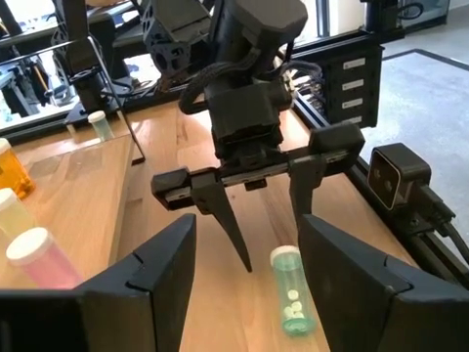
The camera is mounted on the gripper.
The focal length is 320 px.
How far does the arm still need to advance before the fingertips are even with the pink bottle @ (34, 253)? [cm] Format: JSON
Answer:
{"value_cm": 7.7}
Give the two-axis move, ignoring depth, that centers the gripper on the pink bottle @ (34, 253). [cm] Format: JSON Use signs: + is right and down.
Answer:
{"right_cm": -12.9, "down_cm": 5.9}
